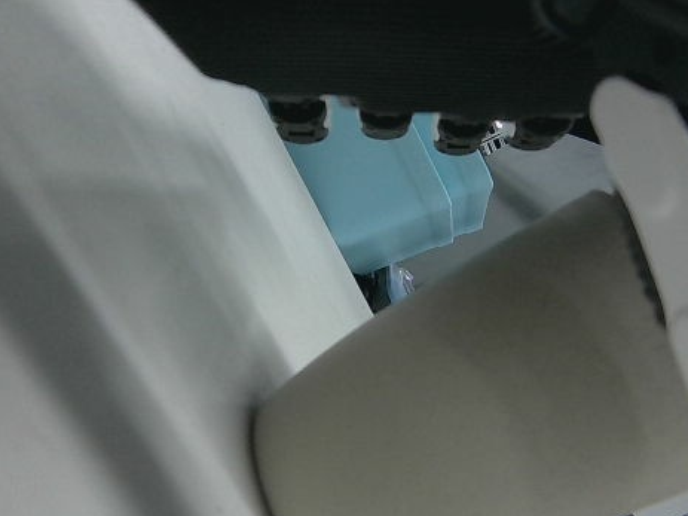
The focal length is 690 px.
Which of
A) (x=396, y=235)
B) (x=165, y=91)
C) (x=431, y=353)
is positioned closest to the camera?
(x=431, y=353)

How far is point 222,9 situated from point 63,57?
10.8 cm

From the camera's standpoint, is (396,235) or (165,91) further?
(396,235)

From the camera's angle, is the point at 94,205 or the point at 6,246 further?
the point at 94,205

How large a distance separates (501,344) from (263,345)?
3.88 inches

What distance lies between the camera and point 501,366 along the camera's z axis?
0.14 meters

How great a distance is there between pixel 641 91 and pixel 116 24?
0.637 feet

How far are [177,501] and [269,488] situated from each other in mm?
38

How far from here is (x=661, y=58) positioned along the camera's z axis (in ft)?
0.23

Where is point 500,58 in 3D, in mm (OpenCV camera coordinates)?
(19, -24, 82)

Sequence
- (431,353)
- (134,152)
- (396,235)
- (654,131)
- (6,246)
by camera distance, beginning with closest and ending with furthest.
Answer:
(654,131), (6,246), (431,353), (134,152), (396,235)

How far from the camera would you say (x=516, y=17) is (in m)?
0.08

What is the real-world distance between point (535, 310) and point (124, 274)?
87 mm

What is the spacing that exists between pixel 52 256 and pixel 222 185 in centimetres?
13.6

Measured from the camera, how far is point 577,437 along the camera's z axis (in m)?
0.13

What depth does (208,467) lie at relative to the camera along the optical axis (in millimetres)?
144

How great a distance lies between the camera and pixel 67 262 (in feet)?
0.43

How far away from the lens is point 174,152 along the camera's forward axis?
0.22 metres

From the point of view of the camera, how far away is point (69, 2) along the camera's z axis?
19.5 cm

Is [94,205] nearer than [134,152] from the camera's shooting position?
Yes

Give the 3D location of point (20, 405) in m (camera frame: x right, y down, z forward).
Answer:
(-0.045, 0.021, 0.100)

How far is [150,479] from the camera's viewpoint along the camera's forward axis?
122 millimetres

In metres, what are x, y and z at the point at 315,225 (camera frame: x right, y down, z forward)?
(-0.017, -0.020, 0.424)
